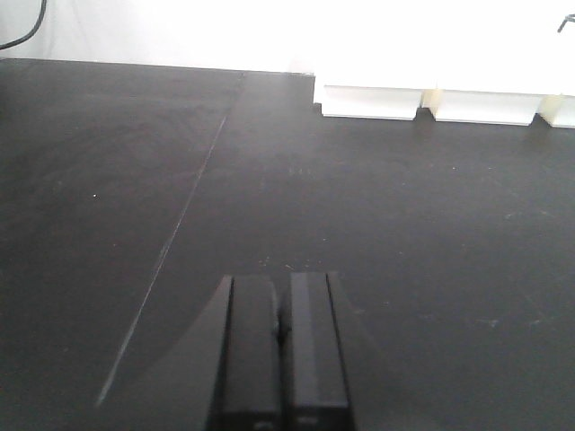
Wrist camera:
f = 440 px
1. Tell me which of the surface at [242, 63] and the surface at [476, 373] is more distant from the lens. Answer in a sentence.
Of the surface at [242, 63] and the surface at [476, 373], the camera is farther from the surface at [242, 63].
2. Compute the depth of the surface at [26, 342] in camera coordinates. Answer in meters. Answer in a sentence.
The surface at [26, 342] has a depth from the camera of 0.285 m.
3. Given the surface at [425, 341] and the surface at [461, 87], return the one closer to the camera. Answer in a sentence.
Of the surface at [425, 341] and the surface at [461, 87], nearest the camera position is the surface at [425, 341].
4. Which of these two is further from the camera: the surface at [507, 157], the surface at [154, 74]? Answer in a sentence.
Measured from the camera, the farther of the surface at [507, 157] and the surface at [154, 74] is the surface at [154, 74].
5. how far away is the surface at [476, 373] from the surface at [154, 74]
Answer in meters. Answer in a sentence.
A string stretched from the surface at [154, 74] to the surface at [476, 373] would measure 0.669 m.
